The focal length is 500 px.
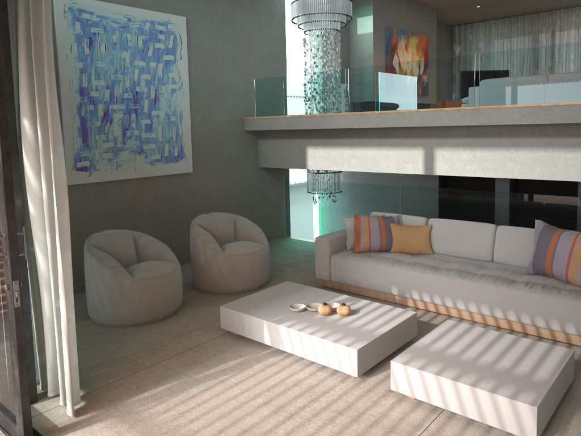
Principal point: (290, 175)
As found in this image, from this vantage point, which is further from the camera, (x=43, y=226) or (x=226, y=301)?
(x=226, y=301)

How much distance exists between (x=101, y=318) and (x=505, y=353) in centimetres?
345

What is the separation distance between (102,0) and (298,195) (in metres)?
3.95

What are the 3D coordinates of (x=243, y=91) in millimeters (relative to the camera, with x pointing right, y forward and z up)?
(-706, 7470, 1262)

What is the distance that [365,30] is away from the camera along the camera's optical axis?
9253mm

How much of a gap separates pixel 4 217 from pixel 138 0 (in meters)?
4.09

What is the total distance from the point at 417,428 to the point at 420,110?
11.6 feet

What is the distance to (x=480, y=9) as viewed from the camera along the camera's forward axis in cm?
1110

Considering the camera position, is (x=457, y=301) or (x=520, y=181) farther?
(x=520, y=181)

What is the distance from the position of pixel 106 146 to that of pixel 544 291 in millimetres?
4743

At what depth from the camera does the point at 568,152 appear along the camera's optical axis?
496 cm

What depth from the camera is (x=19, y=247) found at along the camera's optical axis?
3255 millimetres

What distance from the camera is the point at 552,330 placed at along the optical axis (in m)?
4.10

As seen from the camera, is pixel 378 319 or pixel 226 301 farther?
pixel 226 301

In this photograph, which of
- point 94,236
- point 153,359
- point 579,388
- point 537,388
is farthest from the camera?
point 94,236

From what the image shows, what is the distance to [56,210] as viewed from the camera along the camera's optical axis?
10.0 feet

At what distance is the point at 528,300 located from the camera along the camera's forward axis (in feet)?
13.7

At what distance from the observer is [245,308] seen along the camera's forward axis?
4346mm

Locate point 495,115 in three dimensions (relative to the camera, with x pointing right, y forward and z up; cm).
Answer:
(209, 511, 61)

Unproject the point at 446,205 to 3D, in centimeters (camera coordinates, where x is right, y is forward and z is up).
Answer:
(199, 637, -37)

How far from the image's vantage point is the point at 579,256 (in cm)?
424

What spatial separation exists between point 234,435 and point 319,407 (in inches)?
23.0

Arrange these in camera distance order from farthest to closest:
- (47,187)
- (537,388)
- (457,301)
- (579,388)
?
(457,301)
(579,388)
(47,187)
(537,388)
